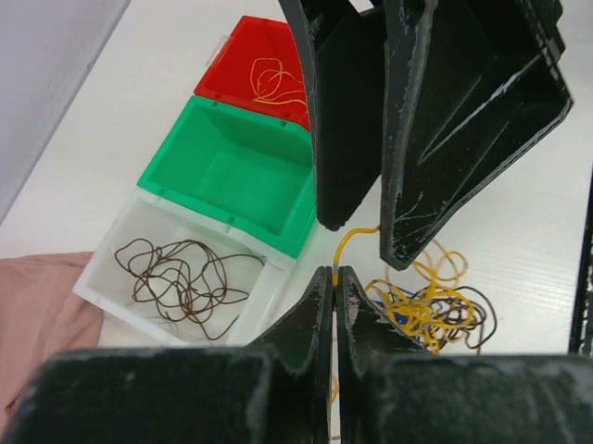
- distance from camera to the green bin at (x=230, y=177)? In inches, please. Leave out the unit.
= 19.8
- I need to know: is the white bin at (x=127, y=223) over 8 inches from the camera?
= Yes.
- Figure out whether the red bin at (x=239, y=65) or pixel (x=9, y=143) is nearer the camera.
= red bin at (x=239, y=65)
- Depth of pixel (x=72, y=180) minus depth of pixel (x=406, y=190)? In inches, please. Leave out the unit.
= 18.0
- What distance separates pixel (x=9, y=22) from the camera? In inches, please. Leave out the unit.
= 22.6
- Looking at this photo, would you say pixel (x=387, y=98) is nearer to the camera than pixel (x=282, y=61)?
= Yes.
